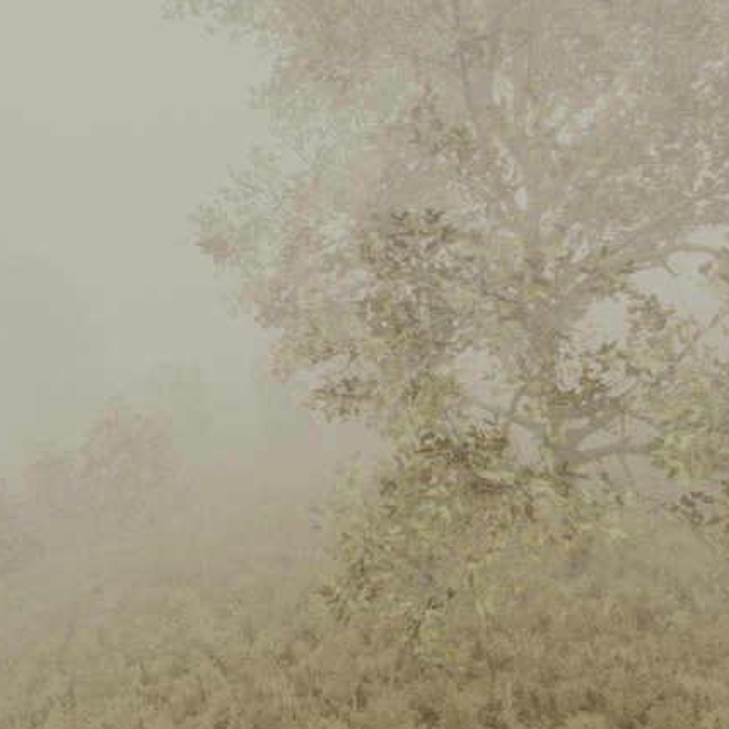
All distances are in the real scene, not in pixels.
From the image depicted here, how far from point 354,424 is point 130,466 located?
33.4 ft

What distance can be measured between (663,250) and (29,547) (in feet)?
55.3

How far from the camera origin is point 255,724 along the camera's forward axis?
26.6 feet

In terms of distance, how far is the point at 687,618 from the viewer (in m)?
8.65

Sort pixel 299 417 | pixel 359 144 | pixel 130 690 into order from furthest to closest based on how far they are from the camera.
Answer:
1. pixel 299 417
2. pixel 359 144
3. pixel 130 690

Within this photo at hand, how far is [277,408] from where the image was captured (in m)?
22.6

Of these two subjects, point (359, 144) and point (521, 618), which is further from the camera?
point (359, 144)

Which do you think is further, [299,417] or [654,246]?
[299,417]

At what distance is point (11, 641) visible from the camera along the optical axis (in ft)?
37.0

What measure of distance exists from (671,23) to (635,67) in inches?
26.0

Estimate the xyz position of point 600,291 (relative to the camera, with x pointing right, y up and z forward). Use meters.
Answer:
(2.90, 0.91, 6.95)

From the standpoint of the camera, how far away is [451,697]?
759 cm

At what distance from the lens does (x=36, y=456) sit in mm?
29888

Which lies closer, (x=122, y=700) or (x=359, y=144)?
(x=122, y=700)

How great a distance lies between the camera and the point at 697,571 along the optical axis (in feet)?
32.3

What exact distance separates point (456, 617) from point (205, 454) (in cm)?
1703

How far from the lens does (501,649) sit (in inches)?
351

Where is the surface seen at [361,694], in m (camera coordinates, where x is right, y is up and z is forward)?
(-0.08, -5.16, 8.66)

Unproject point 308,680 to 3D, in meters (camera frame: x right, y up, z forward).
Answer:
(-0.93, -5.07, 8.82)

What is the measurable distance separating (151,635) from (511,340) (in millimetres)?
8495

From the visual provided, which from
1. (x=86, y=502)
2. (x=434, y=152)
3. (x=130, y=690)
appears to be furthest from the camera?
(x=86, y=502)

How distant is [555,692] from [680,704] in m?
1.49

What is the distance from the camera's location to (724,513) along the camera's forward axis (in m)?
11.2
